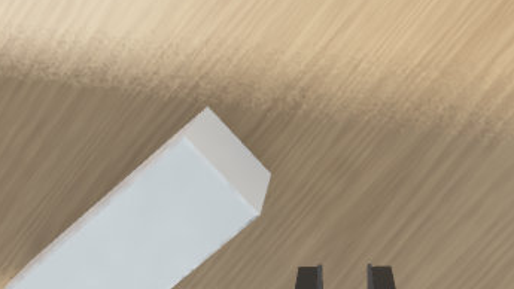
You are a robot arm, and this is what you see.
How much lateral travel brings the tool tip in line with the block at pixel <130, 248> in m? Just the number. Use signs: + is right.
-0.061
how much to move the arm left or right and up or down so it lines up with the spot at pixel <315, 166>
(Unit: m) Just the number. Count right and up as positive.
[-0.010, 0.027]
So how far away from us is the block at pixel <130, 248> in this picture in m? Just the number.
0.164
